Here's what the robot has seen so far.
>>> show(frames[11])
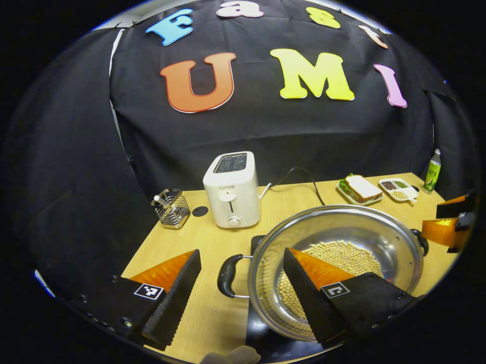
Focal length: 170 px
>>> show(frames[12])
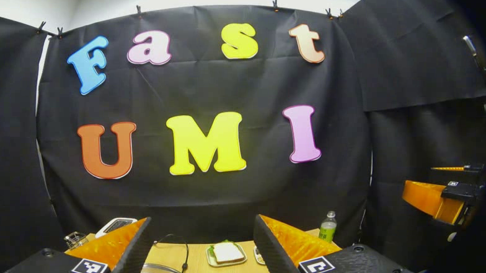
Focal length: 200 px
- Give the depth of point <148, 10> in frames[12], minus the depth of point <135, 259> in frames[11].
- 496 mm
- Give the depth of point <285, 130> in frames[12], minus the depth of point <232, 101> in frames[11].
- 353 mm
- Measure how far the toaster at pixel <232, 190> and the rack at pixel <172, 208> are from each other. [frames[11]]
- 170 mm
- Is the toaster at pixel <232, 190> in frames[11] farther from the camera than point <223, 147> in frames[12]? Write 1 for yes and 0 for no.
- 0
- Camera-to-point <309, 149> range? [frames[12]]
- 864 mm
